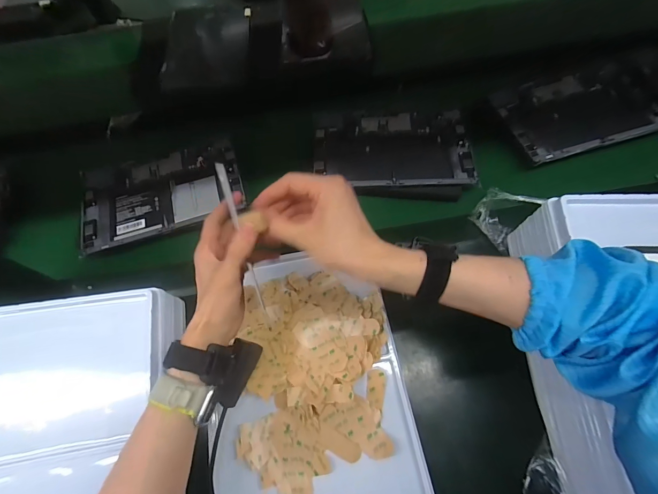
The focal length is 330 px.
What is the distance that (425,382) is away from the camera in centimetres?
42.4

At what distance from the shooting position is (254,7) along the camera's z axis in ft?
2.40

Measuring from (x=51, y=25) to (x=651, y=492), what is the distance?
51.20 inches

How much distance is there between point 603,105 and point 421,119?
1.041 ft

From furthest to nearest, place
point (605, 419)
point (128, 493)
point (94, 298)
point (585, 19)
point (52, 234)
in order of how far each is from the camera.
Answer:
point (585, 19)
point (52, 234)
point (94, 298)
point (605, 419)
point (128, 493)

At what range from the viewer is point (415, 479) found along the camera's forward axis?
37.6 cm

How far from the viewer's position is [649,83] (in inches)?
23.37

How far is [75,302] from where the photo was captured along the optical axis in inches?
14.86

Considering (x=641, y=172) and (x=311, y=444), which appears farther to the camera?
(x=641, y=172)

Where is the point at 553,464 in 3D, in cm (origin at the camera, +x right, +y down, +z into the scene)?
(24.4, 23.7, 37.3)

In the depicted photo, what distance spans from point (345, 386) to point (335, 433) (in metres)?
0.06

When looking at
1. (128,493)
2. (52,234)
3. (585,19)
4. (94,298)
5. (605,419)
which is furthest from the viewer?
(585,19)

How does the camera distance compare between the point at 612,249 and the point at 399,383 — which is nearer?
the point at 612,249

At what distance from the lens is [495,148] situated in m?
0.60

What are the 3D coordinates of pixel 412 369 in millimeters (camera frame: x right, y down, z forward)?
(107, 156, 432)

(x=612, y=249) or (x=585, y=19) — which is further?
(x=585, y=19)

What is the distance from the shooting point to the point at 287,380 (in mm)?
406

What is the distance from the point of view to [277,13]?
28.32 inches

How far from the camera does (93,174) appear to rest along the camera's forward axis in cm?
55.3

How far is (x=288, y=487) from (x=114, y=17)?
3.403 ft

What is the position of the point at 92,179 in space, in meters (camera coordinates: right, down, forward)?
(-0.397, -0.114, 0.549)

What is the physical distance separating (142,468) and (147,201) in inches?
14.98

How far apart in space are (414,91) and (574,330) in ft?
1.76
